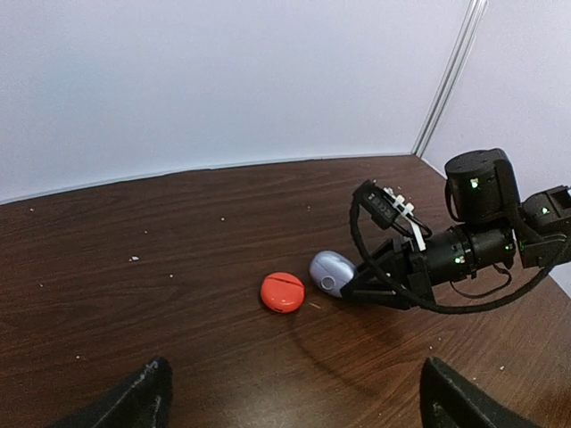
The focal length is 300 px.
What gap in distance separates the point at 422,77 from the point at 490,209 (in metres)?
0.568

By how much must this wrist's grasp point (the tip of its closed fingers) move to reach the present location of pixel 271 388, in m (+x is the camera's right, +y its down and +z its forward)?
(-0.021, 0.104, 0.163)

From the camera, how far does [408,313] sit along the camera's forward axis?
0.362m

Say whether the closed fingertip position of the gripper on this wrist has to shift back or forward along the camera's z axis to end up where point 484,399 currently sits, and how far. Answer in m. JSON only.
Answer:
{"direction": "back", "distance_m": 0.034}

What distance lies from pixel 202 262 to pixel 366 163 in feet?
1.524

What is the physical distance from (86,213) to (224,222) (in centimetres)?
21.1

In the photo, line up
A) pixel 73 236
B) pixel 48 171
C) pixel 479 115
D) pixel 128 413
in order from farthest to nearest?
pixel 479 115 > pixel 48 171 > pixel 73 236 > pixel 128 413

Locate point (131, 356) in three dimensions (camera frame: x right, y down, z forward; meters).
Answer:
(-0.157, 0.130, 0.244)

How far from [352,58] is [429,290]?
18.92 inches

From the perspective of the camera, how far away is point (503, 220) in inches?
10.16

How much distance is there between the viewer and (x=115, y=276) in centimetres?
30.6

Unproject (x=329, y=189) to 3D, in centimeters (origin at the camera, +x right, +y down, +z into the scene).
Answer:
(6.7, -6.2, 54.7)

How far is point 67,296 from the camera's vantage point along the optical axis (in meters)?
0.267

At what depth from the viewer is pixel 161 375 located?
85mm

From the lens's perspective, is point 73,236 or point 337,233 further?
point 337,233

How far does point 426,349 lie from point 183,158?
1.590 ft

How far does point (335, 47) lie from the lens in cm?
50.5

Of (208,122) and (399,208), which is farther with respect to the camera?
(208,122)

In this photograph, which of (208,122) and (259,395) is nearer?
(259,395)

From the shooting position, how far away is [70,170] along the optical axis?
399mm

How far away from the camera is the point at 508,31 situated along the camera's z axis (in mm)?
512

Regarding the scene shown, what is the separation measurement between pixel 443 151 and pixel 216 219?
691 millimetres

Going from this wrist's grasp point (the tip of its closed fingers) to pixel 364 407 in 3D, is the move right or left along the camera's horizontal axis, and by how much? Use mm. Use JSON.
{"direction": "right", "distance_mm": 70}

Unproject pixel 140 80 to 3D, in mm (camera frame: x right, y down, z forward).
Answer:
(-231, -216, 381)

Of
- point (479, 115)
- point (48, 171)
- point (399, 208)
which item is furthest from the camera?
point (479, 115)

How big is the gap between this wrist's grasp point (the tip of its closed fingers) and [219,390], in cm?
19.4

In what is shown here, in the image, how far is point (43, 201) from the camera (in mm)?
360
